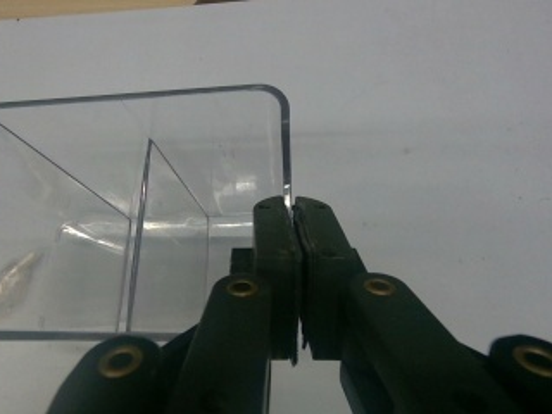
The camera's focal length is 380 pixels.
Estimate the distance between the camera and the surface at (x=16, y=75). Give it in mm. About 249 mm.
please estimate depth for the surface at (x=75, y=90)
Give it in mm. Close to 243 mm.
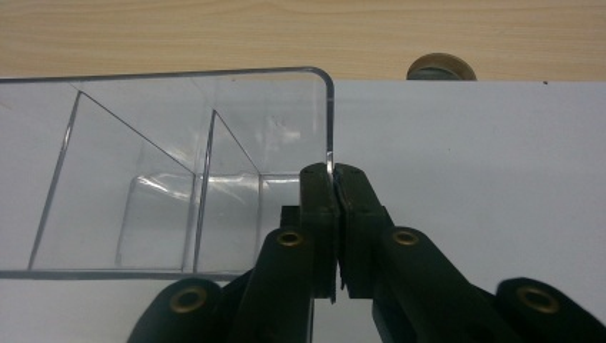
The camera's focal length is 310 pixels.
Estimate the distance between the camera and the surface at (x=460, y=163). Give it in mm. About 182 mm.
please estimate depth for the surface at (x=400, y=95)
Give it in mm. Close to 199 mm.
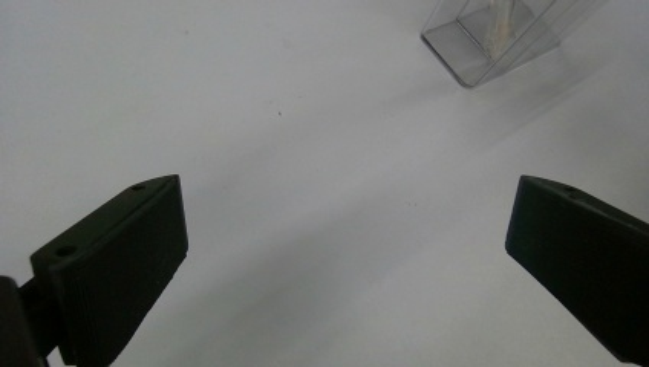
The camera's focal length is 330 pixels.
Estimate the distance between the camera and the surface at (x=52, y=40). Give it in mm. About 188 mm.
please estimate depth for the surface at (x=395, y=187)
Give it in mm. Close to 197 mm.
